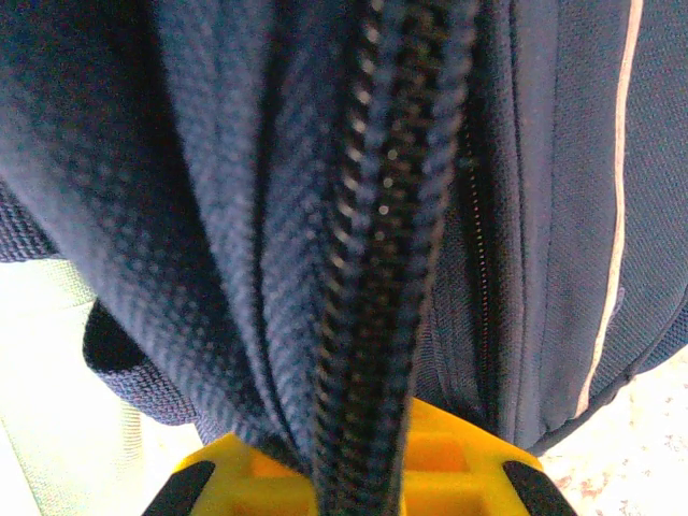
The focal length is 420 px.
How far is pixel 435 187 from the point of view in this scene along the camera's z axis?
0.047 metres

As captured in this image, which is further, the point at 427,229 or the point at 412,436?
the point at 412,436

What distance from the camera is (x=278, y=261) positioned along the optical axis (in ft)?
0.175

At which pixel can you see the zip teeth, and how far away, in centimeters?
(375, 268), 4.8 centimeters

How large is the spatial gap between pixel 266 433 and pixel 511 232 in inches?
2.80

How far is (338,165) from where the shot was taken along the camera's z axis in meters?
0.047

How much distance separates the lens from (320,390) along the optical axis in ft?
0.175

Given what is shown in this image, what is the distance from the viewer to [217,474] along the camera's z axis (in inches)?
2.38

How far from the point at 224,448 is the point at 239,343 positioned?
0.021 m

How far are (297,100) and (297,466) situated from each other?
0.163 ft

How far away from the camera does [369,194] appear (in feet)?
0.153

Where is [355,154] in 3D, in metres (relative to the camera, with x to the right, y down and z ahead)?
(0.002, -0.011, 0.046)

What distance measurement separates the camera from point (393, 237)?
0.157 feet

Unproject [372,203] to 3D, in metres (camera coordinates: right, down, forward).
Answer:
(0.003, -0.006, 0.047)

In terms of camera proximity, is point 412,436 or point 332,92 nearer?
point 332,92

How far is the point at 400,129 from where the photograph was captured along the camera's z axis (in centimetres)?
4.5

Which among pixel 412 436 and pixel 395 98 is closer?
pixel 395 98
